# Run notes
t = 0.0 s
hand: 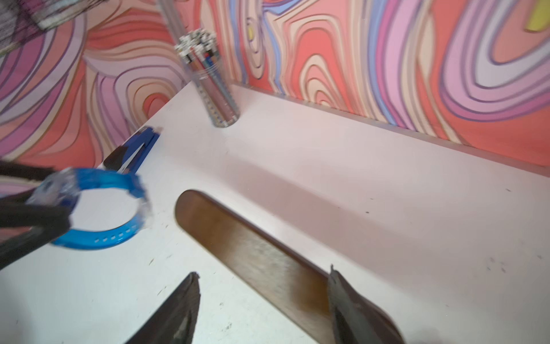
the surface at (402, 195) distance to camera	34.8 centimeters.
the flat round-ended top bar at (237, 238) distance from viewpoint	19.7 centimeters.
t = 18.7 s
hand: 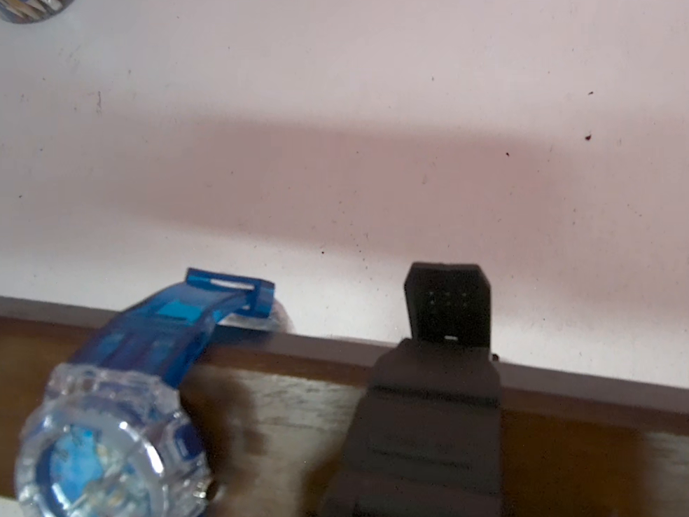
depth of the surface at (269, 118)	32.1 centimeters.
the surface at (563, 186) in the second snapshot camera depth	25.5 centimeters.
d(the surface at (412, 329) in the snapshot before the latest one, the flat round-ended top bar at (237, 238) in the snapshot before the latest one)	26.7 centimeters.
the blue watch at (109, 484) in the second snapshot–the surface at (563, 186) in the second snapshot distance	24.3 centimeters.
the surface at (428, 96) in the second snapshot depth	29.3 centimeters.
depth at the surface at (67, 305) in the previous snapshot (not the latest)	34.4 centimeters.
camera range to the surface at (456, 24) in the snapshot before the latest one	29.7 centimeters.
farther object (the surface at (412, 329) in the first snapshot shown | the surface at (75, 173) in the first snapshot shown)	The surface at (412, 329) in the first snapshot shown.
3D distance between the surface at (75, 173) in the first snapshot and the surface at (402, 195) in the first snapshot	44.1 centimeters.
